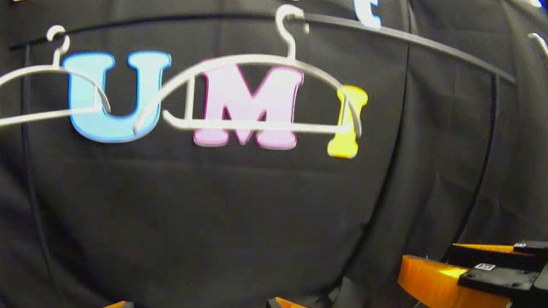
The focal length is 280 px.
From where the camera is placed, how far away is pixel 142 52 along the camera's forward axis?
2.165ft

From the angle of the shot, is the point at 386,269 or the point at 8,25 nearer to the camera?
the point at 8,25

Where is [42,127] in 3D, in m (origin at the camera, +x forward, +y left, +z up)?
(0.563, 0.646, 0.108)

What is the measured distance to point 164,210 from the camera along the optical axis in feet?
2.504

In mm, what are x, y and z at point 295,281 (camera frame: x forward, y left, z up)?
(1021, -122, -591)

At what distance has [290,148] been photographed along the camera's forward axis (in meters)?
0.858

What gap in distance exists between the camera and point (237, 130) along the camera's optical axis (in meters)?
0.787

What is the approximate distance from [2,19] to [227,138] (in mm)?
898

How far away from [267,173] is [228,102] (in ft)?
0.890

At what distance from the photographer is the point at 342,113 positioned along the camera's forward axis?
93.0 centimetres

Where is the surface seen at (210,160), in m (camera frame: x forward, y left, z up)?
(0.781, 0.187, -0.021)

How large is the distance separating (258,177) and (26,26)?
37.02 inches

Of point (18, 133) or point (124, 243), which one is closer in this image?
point (18, 133)

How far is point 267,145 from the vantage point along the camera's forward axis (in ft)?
2.718

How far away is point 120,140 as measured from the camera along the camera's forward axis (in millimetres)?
673

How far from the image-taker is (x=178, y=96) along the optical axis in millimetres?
720

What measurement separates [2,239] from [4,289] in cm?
27.7

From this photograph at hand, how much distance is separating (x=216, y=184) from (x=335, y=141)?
43.4 centimetres

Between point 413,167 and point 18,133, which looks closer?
point 18,133

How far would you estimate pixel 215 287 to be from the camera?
88.4cm

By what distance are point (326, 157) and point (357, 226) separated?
0.398 m
